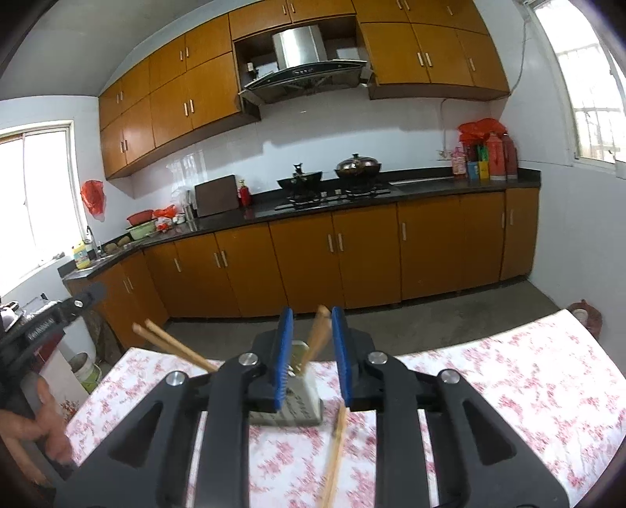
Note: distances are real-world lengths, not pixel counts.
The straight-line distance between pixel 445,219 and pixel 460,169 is 65 centimeters.
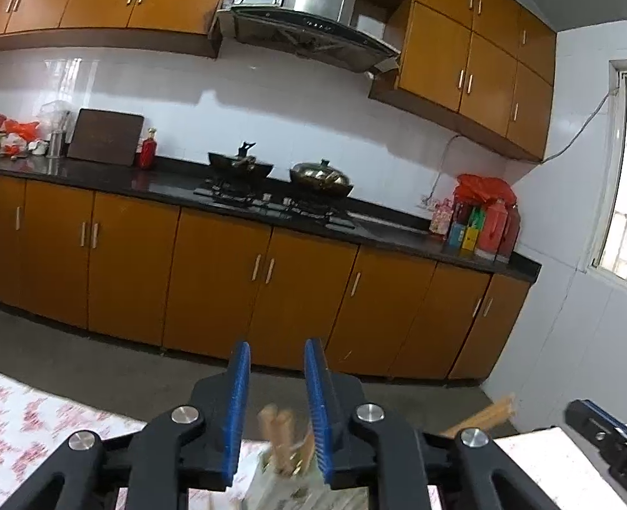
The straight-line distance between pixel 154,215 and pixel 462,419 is 181 centimeters.
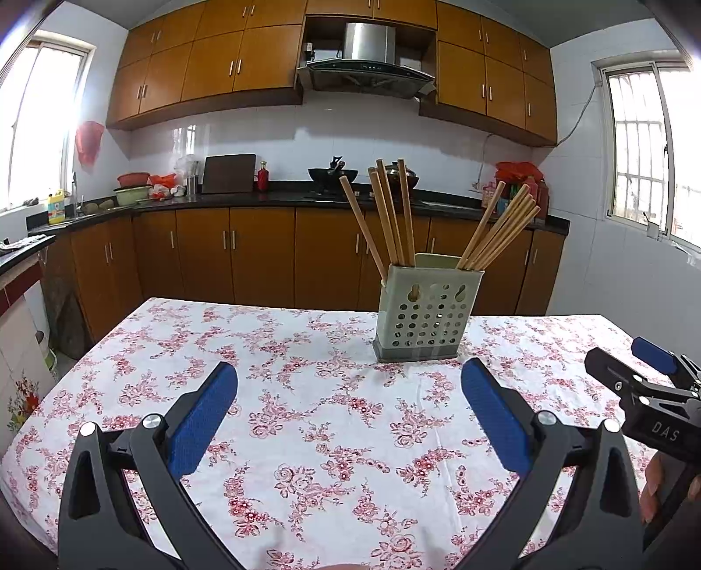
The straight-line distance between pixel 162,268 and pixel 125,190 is 79 centimeters.
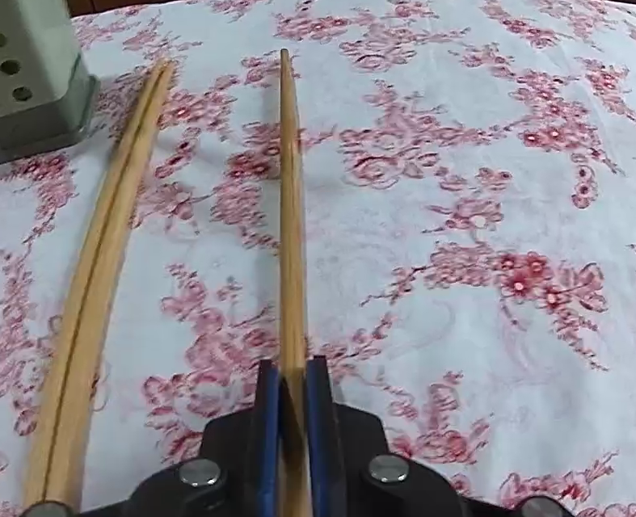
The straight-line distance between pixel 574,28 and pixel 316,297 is 26 centimeters.
